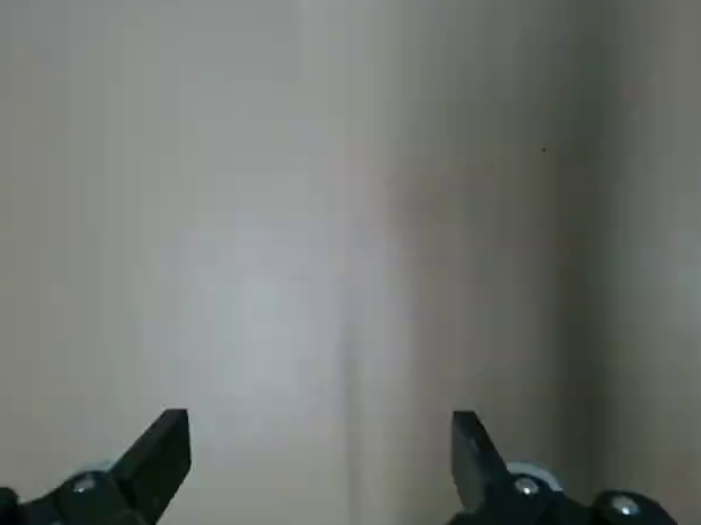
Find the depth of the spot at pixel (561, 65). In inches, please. 23.1
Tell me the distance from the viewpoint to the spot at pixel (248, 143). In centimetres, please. 58.8
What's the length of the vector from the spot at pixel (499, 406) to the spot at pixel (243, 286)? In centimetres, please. 40.1
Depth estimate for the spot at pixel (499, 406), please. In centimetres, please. 63.8
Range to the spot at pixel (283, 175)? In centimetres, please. 59.4
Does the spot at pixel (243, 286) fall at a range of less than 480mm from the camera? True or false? false
